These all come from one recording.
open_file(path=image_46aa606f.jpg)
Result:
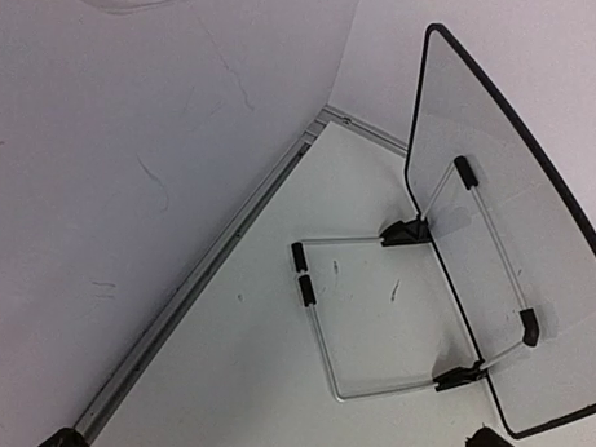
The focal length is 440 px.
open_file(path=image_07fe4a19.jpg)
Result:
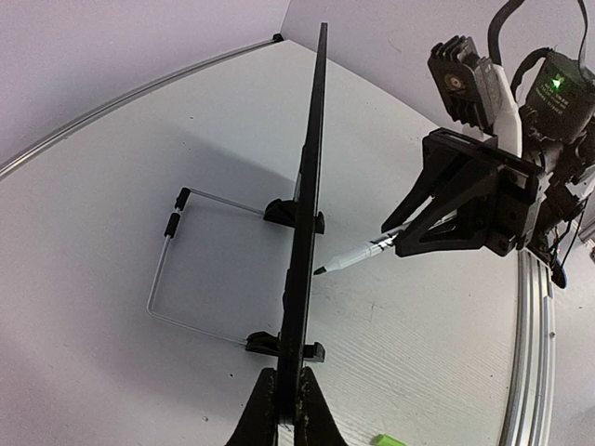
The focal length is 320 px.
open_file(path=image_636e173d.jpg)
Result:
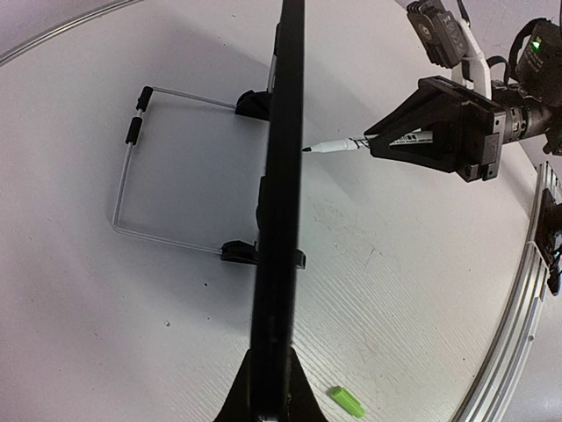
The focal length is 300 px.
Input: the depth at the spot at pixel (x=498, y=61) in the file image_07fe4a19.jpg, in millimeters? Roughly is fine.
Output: 142
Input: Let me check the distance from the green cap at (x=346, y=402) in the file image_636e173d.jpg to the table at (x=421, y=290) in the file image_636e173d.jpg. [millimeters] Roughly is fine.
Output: 154
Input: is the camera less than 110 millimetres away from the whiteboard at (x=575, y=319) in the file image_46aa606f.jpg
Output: no
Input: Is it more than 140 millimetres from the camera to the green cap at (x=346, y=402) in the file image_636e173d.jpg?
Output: yes
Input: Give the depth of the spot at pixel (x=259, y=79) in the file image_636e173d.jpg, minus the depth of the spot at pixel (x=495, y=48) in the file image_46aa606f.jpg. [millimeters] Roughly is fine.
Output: -105
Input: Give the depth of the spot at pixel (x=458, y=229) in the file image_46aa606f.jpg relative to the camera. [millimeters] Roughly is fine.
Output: 371
